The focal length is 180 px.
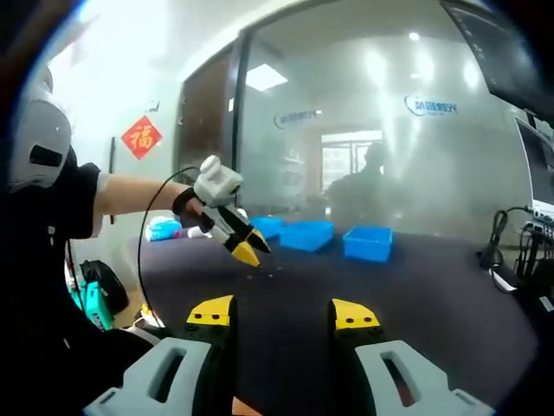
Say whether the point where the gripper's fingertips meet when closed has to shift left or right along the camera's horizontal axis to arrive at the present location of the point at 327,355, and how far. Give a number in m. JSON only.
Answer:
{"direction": "right", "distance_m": 0.029}

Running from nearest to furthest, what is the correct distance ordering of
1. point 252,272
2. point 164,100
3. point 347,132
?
point 252,272, point 347,132, point 164,100

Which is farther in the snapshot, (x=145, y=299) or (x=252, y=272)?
(x=252, y=272)

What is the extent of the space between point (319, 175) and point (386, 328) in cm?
69.3

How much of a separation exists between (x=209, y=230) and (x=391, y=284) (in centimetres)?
32.5

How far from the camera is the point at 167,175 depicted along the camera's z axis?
1.521 m

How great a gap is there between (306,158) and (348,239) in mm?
510

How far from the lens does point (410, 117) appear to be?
1.737 feet

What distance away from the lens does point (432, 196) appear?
21.10 inches

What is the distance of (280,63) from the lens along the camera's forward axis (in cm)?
79.6

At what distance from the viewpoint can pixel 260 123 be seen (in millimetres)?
927

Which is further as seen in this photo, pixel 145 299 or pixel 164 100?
pixel 164 100

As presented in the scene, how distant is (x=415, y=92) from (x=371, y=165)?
402 millimetres

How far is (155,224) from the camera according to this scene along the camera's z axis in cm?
54.6

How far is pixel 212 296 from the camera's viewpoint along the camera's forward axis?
247 mm

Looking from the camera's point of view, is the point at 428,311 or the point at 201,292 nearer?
the point at 428,311

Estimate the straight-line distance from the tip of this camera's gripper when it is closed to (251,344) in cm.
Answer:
10.1

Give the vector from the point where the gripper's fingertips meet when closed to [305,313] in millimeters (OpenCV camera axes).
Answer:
(14, 76, 89)

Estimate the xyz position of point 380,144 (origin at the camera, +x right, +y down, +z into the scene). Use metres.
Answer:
(0.370, -0.274, 0.623)

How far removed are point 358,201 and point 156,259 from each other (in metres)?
0.729

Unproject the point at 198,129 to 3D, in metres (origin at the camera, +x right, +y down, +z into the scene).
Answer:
(-0.780, -0.745, 1.372)

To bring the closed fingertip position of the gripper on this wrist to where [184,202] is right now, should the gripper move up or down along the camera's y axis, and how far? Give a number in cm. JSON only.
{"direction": "up", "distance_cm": 7.6}

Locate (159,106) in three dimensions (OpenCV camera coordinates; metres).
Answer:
(-1.287, -1.090, 1.288)

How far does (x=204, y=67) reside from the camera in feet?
4.073

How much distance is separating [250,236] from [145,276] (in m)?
0.244

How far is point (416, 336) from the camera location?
134 mm

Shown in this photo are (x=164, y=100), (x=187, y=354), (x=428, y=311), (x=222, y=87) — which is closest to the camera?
(x=187, y=354)
